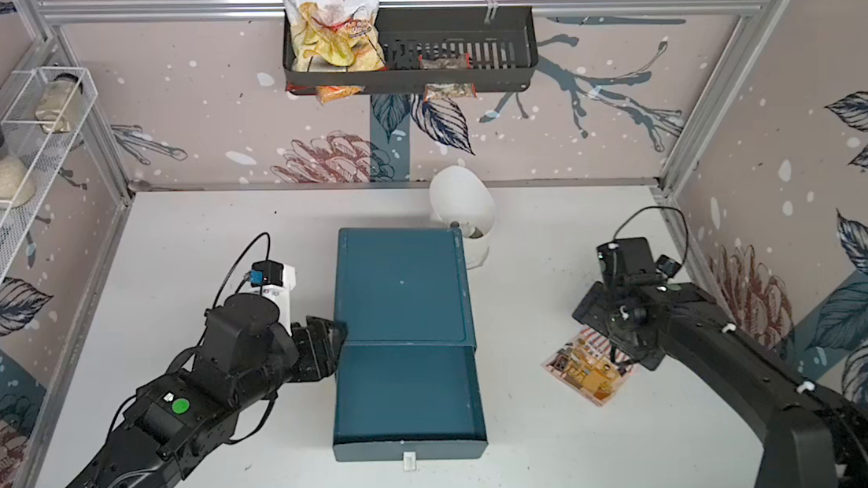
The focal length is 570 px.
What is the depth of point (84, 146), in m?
1.130
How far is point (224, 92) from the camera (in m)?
1.111
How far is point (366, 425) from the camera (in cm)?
74.0
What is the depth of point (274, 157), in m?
1.225
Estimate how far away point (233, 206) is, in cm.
120.0
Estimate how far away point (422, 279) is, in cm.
80.3
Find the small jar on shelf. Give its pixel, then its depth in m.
(56, 112), 0.843 m
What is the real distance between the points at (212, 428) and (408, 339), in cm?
28.7
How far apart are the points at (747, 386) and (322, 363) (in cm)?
42.0
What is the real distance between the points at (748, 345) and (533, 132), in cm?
72.6
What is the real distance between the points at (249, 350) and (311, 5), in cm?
54.3
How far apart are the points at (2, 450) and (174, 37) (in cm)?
72.4
